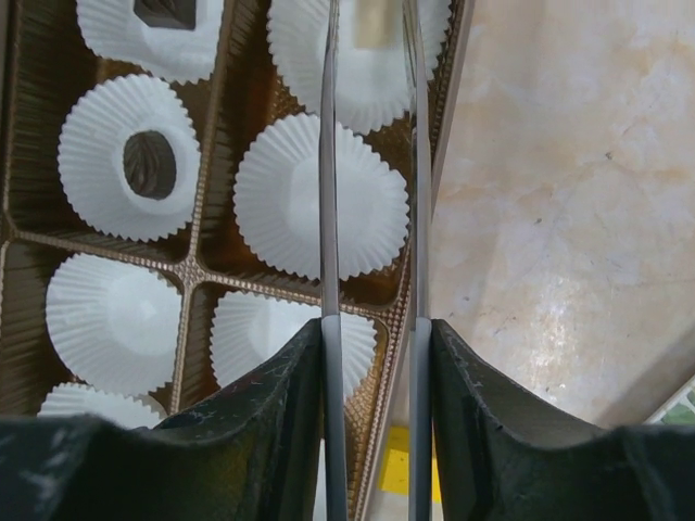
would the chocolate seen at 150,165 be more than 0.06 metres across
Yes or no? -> no
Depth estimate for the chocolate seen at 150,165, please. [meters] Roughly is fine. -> 0.24
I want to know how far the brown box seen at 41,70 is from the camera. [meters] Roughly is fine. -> 0.22
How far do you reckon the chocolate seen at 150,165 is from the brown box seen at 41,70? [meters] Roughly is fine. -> 0.06
